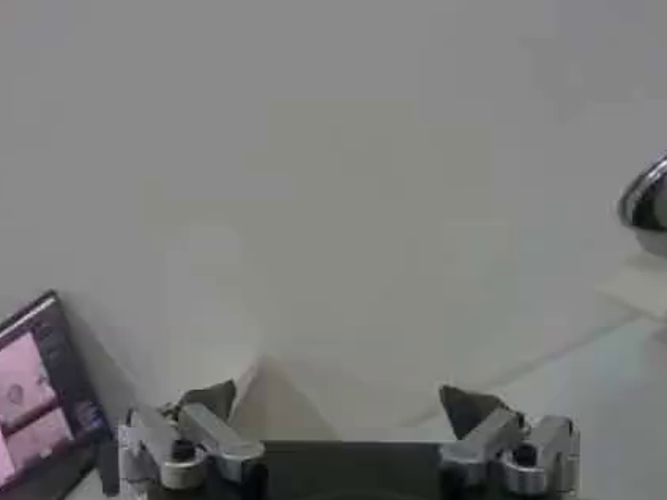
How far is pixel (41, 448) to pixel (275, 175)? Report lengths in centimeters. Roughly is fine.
56

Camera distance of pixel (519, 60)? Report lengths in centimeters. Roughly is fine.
63

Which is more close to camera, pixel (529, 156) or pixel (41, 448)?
pixel (529, 156)

